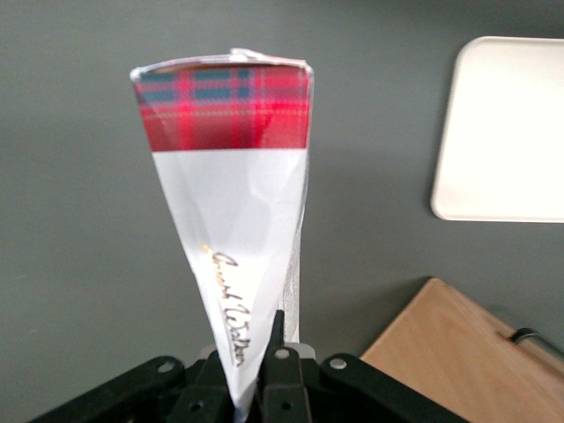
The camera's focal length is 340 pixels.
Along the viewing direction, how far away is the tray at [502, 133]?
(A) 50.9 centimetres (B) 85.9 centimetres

(A)

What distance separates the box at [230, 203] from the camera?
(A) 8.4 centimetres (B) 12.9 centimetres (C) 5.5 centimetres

(A)

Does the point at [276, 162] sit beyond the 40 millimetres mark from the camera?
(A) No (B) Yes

(B)

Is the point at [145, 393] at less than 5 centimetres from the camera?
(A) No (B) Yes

(A)

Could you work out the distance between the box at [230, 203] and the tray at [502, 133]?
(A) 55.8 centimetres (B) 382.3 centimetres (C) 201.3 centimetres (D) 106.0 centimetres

(A)

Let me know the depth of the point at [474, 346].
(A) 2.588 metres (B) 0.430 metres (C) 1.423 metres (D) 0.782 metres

(B)

